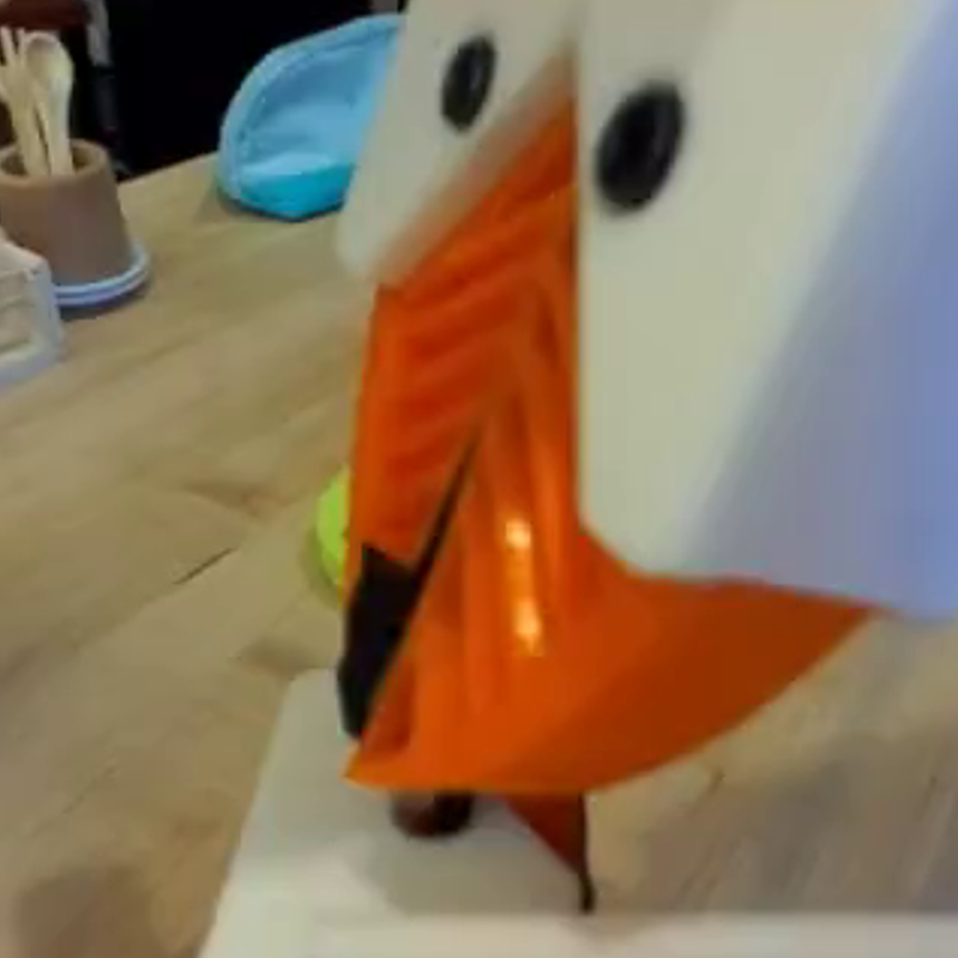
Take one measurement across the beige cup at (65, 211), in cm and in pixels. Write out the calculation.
Actual size ≈ 5.4 cm
Opposite edges: (5, 226), (116, 199)
Size in the image = sqrt((116 - 5)^2 + (226 - 199)^2) = 114 px
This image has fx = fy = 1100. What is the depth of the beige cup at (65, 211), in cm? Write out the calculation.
Distance from the camera = focal length * actual size / size in the image = 1100 * 5.4 / 114 = 52.1 cm
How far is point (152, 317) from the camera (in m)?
0.573
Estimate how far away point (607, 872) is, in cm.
33.2
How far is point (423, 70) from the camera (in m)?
0.150
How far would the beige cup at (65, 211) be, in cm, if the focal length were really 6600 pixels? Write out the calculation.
Distance from the camera = focal length * actual size / size in the image = 6600 * 5.4 / 114 = 312.6 cm
